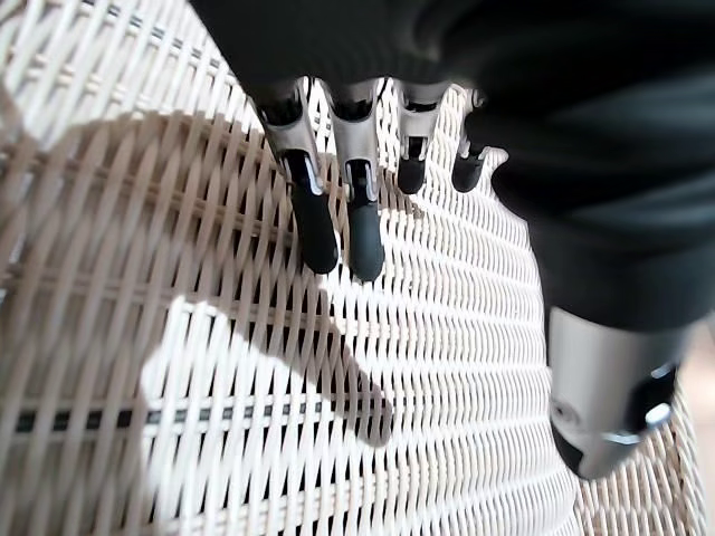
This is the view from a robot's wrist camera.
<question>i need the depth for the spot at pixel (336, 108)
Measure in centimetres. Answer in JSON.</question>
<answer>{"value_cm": 10.2}</answer>
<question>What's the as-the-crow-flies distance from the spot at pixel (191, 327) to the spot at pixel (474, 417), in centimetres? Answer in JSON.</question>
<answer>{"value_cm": 14.3}</answer>
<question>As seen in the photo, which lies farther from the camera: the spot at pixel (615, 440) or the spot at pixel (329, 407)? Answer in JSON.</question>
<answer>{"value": "spot at pixel (329, 407)"}</answer>
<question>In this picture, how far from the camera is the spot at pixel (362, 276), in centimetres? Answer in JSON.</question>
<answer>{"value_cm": 14.6}</answer>
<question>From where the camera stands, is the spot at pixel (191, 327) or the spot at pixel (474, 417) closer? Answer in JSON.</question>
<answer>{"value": "spot at pixel (191, 327)"}</answer>
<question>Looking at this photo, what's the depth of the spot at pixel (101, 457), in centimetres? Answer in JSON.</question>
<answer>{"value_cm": 8.6}</answer>
